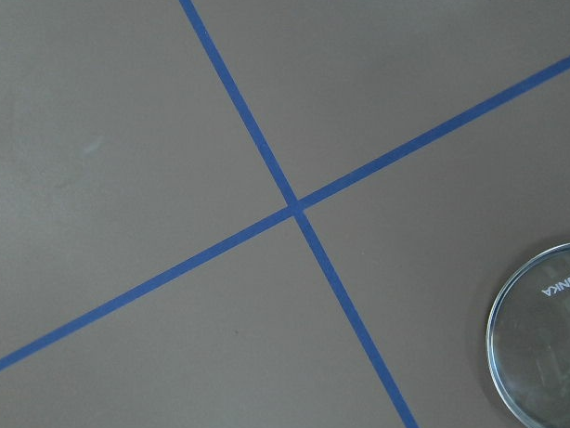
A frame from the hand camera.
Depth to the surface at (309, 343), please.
38.4cm
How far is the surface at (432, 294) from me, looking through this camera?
37.6cm
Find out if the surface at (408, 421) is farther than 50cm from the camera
No
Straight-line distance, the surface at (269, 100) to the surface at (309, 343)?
22.3cm
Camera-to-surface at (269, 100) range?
39.5cm
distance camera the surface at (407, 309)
37.8cm
